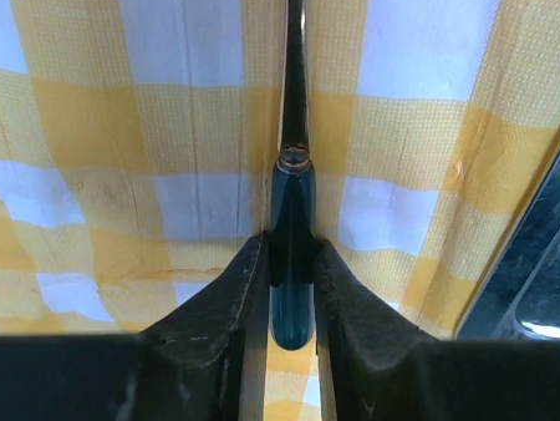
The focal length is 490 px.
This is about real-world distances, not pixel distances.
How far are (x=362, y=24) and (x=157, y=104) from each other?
49 millimetres

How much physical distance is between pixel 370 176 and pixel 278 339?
67 millimetres

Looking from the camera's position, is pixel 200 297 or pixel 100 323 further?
pixel 100 323

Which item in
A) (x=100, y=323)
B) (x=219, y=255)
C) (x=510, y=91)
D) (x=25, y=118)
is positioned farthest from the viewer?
(x=100, y=323)

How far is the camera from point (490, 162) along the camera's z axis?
0.111 metres

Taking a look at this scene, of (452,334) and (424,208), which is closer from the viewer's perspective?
(424,208)

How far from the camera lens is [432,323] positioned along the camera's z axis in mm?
157

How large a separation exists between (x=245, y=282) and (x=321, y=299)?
1.7cm

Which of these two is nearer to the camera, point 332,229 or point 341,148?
point 341,148

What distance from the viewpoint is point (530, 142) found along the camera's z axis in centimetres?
10.4

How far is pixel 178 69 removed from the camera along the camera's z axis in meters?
0.104

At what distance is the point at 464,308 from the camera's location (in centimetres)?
14.5

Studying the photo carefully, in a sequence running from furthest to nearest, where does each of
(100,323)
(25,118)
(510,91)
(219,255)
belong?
(100,323) → (219,255) → (25,118) → (510,91)

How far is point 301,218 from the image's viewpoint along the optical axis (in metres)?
0.126

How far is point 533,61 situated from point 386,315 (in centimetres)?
5.8

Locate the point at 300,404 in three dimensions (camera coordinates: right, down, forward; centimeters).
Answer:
(0.9, 8.4, 21.5)

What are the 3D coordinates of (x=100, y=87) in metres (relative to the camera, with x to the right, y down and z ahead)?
(-0.041, -0.028, 0.110)

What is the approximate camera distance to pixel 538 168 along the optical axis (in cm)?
10.8

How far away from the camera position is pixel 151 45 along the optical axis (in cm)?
10.1

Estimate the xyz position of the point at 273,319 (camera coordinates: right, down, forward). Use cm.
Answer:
(-0.2, 3.4, 15.4)

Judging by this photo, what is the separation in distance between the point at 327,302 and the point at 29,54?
0.083m

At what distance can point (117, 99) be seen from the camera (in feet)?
0.367

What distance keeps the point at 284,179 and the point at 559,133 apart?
0.062 m
